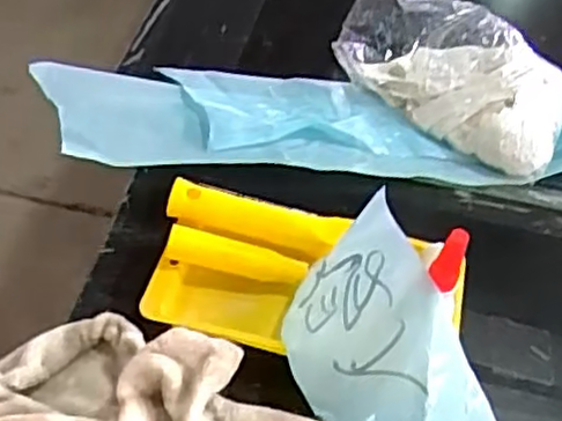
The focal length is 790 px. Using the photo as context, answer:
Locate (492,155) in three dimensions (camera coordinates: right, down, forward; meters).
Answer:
(0.173, -0.045, 0.641)

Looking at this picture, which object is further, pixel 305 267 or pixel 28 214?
pixel 28 214

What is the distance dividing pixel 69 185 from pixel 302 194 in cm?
111.0

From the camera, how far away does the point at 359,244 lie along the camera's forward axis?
1.568 ft

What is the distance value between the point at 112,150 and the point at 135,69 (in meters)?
0.100

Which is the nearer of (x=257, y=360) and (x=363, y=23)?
(x=257, y=360)

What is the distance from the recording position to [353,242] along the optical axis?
1.580 feet

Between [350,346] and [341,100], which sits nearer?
[350,346]

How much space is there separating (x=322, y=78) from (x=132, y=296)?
11.16 inches

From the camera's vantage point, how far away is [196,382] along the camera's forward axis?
41.7cm

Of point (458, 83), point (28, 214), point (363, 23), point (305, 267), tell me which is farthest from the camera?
point (28, 214)

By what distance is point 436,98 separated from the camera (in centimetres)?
67.0

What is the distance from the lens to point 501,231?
0.613 metres

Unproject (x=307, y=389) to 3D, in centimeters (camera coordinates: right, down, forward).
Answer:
(1.5, 10.4, 45.9)

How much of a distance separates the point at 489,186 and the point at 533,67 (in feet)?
0.380

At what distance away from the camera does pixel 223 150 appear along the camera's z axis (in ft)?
2.051

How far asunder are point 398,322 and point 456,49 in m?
0.316

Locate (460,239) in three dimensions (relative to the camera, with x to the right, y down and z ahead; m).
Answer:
(0.097, 0.016, 0.424)

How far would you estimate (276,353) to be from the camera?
1.593 ft

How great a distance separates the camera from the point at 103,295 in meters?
0.526

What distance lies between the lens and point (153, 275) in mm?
510

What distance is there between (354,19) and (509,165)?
0.667ft

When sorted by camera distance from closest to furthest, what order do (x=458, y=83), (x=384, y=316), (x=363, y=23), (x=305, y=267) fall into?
(x=384, y=316), (x=305, y=267), (x=458, y=83), (x=363, y=23)
